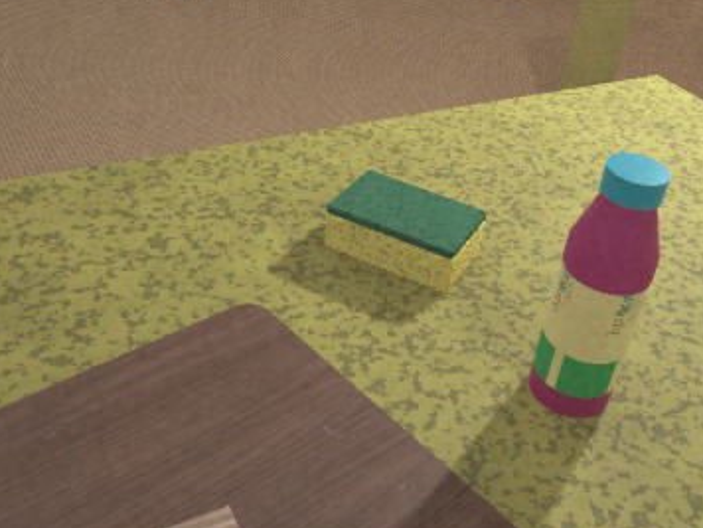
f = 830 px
- Tell me which of the bottle at (601, 289) and the sponge at (403, 230) sits nearer to the lens.
= bottle
- Give the depth of the spot at (660, 180) relative to the camera. (in millimeters) Leave out the unit.
= 359
- Please tell me the depth of the spot at (259, 18) as seen from the camera. (in millimeters) Leave out the unit.
= 2769
